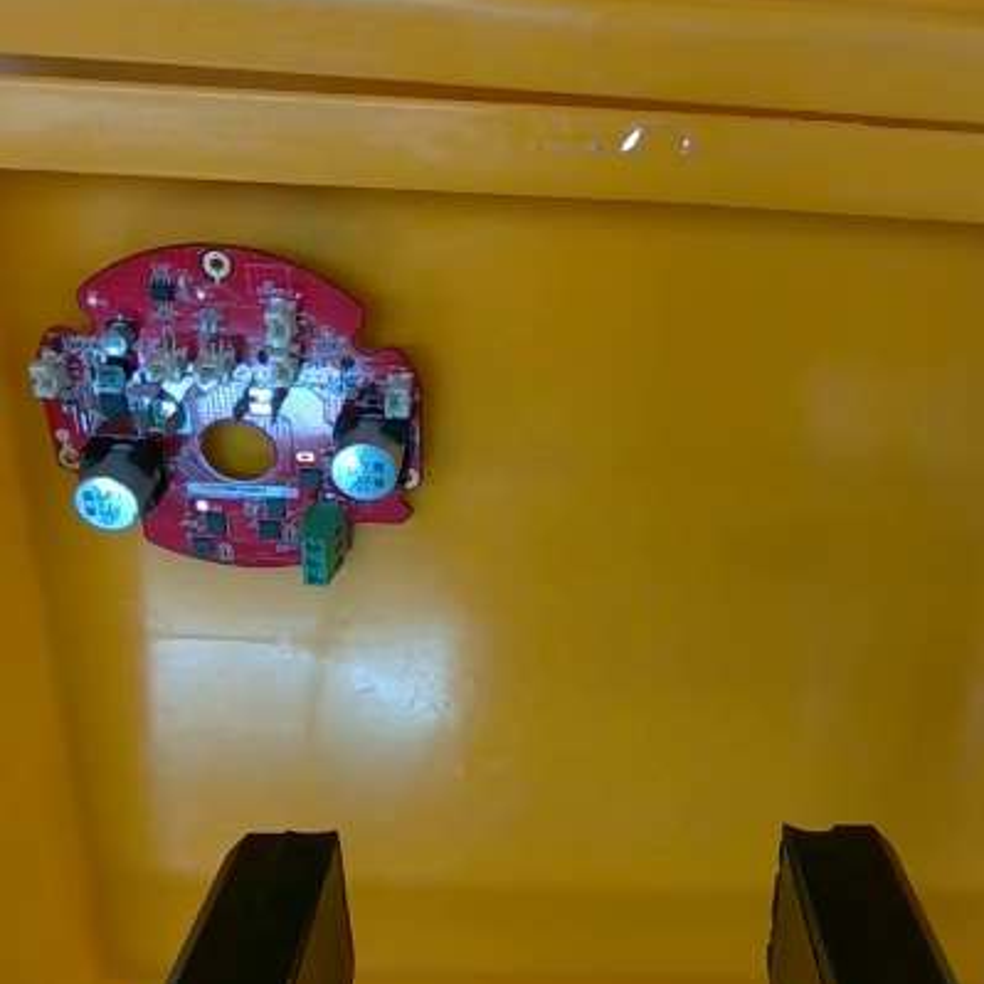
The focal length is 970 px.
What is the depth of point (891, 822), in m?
0.303
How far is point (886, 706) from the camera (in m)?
0.285
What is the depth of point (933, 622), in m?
0.274
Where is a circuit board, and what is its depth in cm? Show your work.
Pixel: (161, 353)
Edge pixels: (45, 405), (420, 405)
Apparent size = 420 - 45 = 375 px
True size ≈ 9.0 cm
Depth = focal length * true size / apparent size = 970 * 9.0 / 375 = 23.3 cm
